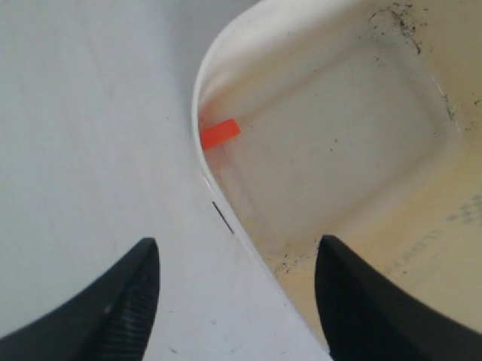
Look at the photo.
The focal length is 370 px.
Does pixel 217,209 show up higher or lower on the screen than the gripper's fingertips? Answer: In the picture, pixel 217,209 appears higher than the gripper's fingertips.
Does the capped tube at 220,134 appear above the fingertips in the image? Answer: Yes.
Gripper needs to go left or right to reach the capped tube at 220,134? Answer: The capped tube at 220,134? left.
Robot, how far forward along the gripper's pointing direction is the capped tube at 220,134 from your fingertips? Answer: Roughly 0.173 metres ahead of the tips.
